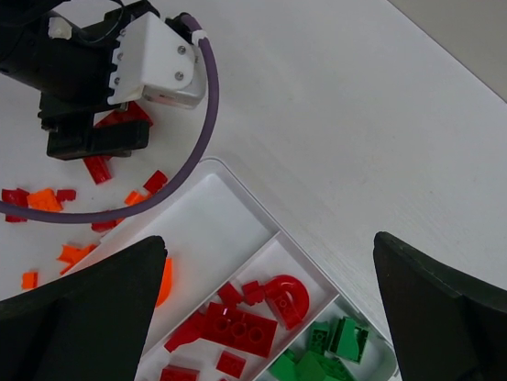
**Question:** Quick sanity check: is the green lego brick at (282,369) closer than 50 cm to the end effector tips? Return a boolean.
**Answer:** True

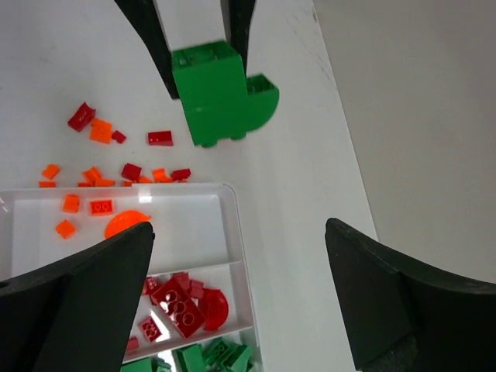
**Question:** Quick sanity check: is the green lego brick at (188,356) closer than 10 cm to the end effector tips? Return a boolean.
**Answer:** False

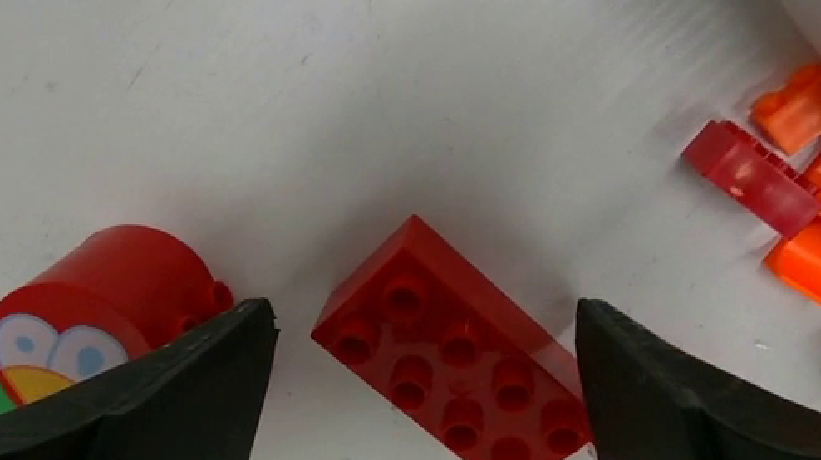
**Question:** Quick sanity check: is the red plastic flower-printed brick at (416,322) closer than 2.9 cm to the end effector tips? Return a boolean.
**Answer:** True

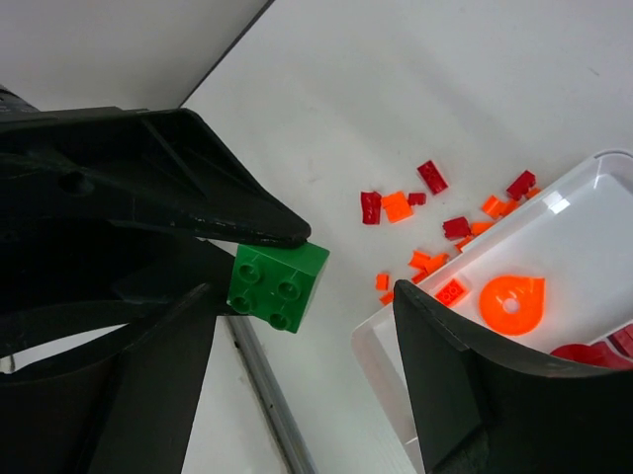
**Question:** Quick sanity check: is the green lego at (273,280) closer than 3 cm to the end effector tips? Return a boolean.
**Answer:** True

